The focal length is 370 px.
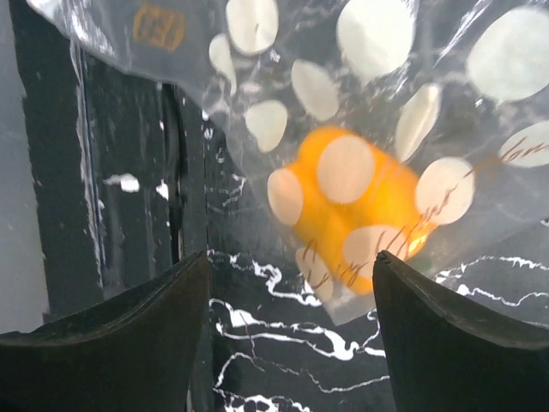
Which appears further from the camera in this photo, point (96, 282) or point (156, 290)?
point (96, 282)

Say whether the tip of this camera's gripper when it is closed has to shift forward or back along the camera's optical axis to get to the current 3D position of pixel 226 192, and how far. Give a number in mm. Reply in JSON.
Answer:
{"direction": "forward", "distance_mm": 114}

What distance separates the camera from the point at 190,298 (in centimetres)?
12.1

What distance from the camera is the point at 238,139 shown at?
255mm

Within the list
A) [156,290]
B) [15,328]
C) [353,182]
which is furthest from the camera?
[15,328]

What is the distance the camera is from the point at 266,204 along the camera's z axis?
25.6 cm

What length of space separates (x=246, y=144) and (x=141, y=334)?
18.5cm

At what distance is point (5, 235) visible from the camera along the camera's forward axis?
1.063ft

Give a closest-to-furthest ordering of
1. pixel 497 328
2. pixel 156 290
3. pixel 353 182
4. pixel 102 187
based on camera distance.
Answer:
1. pixel 497 328
2. pixel 156 290
3. pixel 353 182
4. pixel 102 187

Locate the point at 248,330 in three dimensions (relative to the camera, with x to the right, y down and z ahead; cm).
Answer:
(-1.9, 9.3, 27.7)

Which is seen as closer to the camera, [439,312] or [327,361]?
[439,312]

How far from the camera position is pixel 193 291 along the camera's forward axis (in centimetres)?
12.4

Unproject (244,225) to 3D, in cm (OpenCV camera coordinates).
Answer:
(-2.0, 1.4, 26.3)

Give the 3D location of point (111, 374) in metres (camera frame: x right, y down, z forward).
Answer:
(-0.031, 0.032, 0.071)

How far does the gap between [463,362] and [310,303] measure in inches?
7.75

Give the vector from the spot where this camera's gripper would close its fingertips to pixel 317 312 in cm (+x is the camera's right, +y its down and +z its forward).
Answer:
(2.4, 5.5, 11.1)

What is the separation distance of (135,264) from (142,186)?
0.063 meters

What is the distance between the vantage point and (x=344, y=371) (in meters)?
0.262

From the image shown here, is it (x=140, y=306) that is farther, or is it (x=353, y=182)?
(x=353, y=182)

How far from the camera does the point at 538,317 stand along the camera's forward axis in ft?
0.721

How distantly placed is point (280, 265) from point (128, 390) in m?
0.187

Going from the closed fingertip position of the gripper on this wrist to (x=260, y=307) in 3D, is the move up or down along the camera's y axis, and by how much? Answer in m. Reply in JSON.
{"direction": "down", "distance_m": 0.053}

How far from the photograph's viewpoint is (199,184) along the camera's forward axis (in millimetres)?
270

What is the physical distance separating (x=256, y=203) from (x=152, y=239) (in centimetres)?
9.1

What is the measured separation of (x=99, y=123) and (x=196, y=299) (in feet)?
0.677

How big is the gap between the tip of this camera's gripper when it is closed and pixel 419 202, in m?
0.060

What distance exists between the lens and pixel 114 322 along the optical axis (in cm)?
7.9
